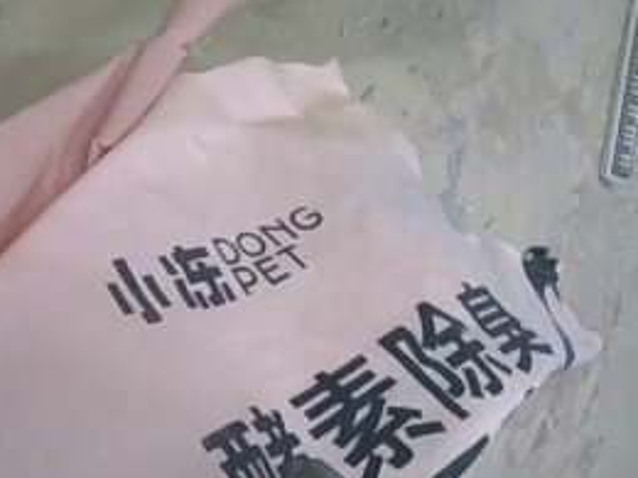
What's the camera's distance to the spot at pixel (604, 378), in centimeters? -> 64.7
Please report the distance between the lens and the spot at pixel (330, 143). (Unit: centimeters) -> 22.7
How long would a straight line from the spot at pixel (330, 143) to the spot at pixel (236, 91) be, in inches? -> 1.0
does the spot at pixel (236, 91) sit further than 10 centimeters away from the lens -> Yes.
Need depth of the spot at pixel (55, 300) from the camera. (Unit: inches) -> 5.9
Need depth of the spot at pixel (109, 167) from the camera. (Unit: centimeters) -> 17.3
